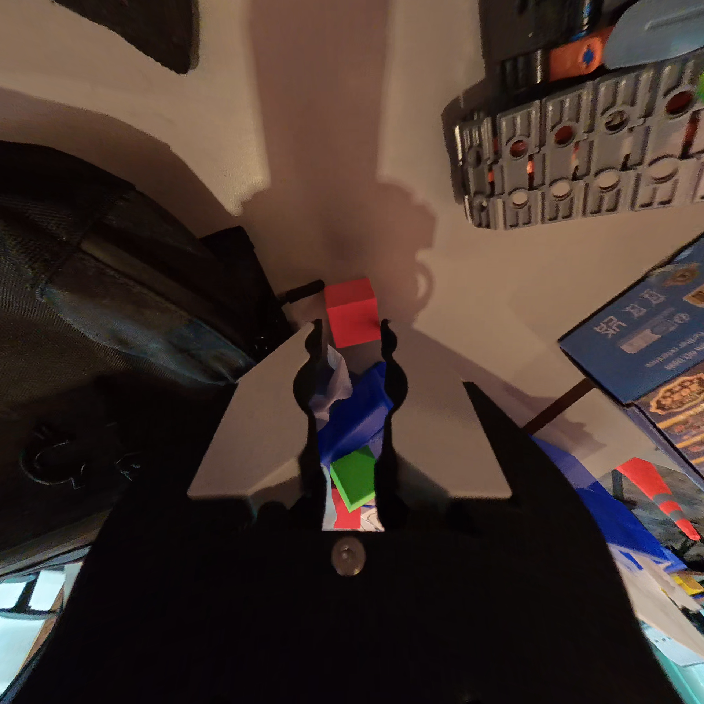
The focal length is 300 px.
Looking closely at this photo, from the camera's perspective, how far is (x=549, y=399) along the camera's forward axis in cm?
25.1

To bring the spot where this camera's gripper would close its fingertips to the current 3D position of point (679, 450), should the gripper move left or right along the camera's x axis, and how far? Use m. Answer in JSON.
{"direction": "right", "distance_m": 0.229}

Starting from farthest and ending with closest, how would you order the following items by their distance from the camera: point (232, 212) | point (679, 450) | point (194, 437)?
point (679, 450)
point (232, 212)
point (194, 437)

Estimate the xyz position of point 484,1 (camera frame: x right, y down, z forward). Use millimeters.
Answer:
(46, -121, 102)

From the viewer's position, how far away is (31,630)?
1.864 meters

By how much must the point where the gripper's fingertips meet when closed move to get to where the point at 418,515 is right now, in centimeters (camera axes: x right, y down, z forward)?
(1.3, 4.8, -9.3)

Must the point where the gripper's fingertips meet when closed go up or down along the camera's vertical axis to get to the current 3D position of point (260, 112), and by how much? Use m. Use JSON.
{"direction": "up", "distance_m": 0.079}

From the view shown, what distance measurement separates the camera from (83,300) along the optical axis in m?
0.080

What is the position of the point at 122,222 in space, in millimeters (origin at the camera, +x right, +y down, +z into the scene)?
(-69, -39, 89)

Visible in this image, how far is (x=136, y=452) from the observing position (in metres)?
0.138

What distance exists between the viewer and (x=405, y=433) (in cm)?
7.7

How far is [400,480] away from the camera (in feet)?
0.237

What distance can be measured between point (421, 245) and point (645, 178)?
0.280 ft

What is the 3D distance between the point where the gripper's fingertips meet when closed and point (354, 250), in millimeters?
38

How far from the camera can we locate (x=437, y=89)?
11.8 cm

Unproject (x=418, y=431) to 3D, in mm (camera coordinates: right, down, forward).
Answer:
(17, 21, 77)

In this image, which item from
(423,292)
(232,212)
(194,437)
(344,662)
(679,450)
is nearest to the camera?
(344,662)

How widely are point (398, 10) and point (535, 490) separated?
157 mm

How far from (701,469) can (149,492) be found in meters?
0.362

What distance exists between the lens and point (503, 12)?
93 mm

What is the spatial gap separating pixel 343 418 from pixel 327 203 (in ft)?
0.377

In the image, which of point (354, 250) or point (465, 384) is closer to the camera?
point (465, 384)

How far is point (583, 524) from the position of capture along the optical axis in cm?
5.8

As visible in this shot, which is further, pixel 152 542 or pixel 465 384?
pixel 465 384

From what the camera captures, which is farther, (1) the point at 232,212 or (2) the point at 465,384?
(1) the point at 232,212

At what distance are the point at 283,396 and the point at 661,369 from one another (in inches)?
7.93

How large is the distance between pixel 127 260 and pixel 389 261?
0.380ft
